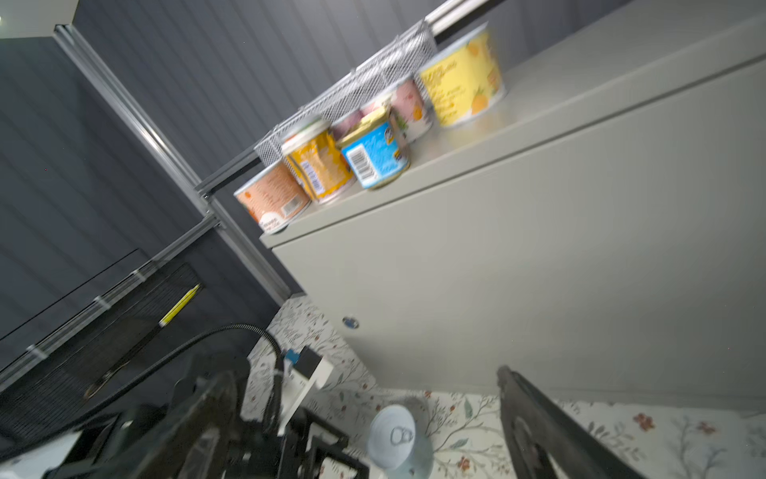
**Left of the end effector or right of it, where's the yellow can at (x=461, y=77)?**
right

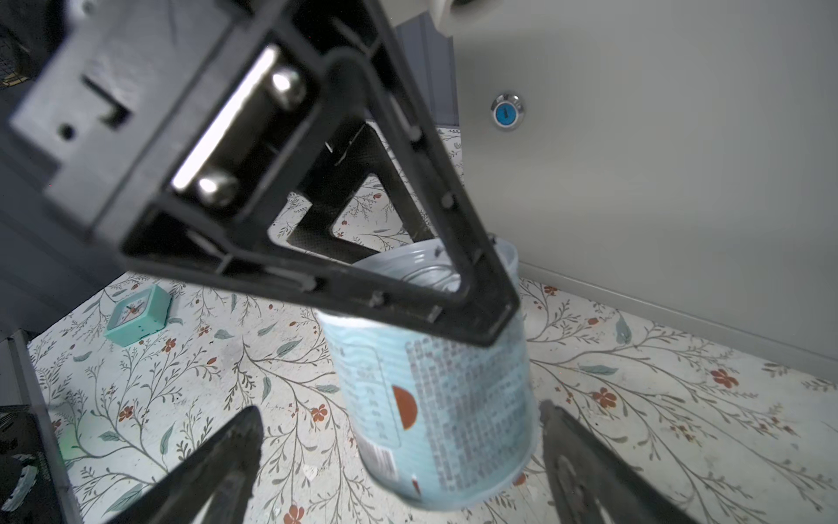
**Left of the end effector or right of it, where's the pale-blue can?**
right

